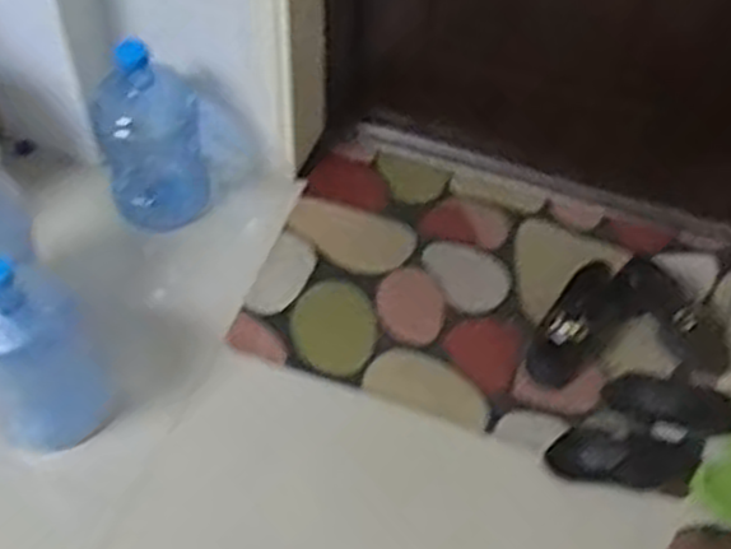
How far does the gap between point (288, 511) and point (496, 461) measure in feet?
1.242

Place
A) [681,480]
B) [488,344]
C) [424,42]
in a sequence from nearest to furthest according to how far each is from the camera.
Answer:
[681,480] < [488,344] < [424,42]

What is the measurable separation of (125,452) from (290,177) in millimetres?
683

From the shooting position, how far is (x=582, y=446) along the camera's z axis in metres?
1.582

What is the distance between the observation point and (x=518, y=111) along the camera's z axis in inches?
76.89

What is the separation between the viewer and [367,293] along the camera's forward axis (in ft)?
5.806

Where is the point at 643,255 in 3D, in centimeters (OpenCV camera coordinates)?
(52.4, -3.4, 189.4)

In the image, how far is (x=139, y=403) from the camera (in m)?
1.633

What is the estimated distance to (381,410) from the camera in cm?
168.7

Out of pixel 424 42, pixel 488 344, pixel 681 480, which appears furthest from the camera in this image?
pixel 424 42

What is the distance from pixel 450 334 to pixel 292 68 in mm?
585

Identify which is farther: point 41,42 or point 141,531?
point 41,42

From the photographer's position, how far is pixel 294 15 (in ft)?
5.907

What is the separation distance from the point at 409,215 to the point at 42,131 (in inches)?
29.39

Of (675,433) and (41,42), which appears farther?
(41,42)

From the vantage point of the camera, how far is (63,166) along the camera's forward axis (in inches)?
77.53

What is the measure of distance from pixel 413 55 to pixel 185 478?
0.913 m

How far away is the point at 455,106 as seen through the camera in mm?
1979

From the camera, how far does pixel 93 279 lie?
1.877 metres

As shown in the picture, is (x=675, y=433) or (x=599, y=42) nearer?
(x=675, y=433)

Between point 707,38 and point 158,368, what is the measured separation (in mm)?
1113

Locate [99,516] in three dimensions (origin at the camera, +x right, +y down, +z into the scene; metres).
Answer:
(-0.440, 0.400, 1.579)

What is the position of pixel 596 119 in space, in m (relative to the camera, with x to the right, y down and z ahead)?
(0.434, -0.290, 1.910)
